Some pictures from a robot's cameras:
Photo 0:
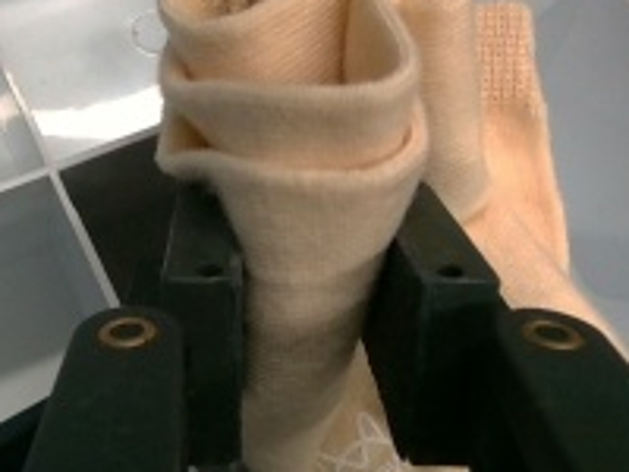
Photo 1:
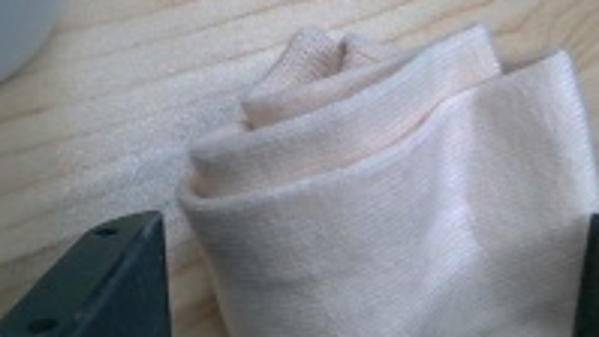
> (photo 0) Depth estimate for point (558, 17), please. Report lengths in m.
0.162
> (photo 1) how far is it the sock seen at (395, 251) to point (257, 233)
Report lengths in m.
0.019
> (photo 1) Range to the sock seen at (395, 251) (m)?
0.087
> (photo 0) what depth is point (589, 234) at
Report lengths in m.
0.184
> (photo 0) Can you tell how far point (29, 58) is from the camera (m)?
0.153
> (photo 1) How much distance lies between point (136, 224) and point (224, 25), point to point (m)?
0.070
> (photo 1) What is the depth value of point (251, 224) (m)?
0.082
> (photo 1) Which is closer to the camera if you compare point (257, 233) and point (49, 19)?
point (257, 233)
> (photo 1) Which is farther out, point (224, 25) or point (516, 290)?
point (224, 25)
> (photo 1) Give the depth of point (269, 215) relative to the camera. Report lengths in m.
0.081
